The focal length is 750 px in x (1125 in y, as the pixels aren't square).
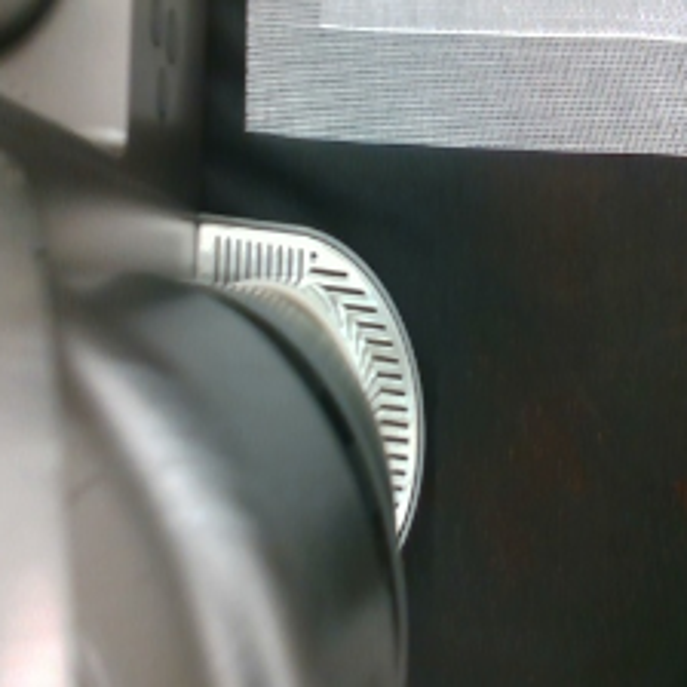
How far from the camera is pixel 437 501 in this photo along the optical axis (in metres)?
0.427

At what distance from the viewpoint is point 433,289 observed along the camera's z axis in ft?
1.392

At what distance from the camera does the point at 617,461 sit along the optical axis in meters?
0.424

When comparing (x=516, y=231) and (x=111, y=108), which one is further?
(x=516, y=231)

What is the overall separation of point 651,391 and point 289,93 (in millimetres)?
230

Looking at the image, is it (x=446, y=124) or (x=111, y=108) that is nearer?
(x=111, y=108)

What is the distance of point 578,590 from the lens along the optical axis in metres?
0.426

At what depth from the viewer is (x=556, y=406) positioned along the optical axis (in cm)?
42.4

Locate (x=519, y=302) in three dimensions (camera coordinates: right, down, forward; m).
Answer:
(0.093, -0.016, 0.423)

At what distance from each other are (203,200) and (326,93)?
8.0 cm

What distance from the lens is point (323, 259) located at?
15.84 inches

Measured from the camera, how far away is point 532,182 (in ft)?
1.382

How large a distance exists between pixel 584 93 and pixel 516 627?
0.664 ft

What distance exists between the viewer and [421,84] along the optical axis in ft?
1.388

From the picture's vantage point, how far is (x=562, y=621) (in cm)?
42.7

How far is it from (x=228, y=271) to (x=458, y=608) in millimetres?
181

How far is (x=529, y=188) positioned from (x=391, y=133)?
80 mm

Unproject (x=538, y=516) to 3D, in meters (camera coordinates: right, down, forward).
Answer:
(0.104, 0.065, 0.426)

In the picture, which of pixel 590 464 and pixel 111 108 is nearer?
pixel 111 108

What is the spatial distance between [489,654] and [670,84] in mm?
234

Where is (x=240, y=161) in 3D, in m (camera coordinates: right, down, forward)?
(-0.064, -0.069, 0.424)
